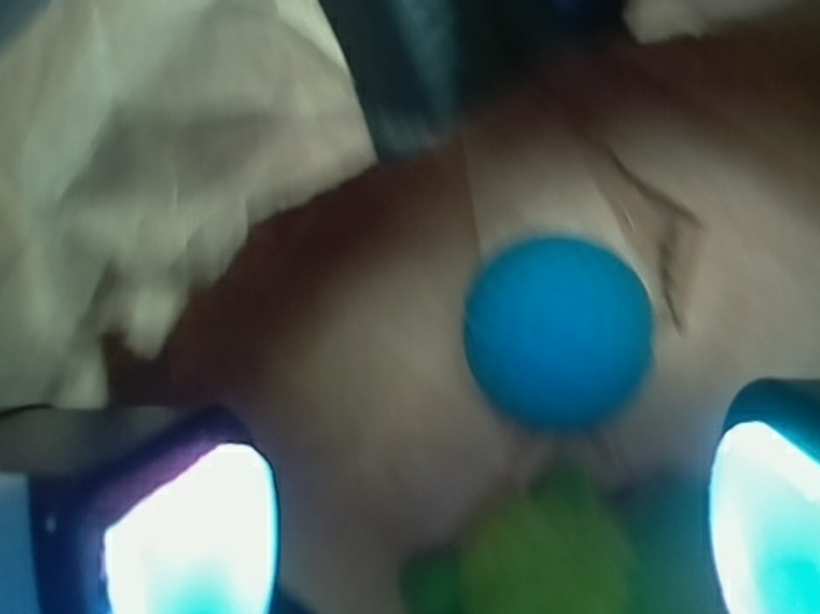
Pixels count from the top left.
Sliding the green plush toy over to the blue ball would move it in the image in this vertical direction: up.
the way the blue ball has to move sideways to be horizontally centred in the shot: left.
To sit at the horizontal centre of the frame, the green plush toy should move left.
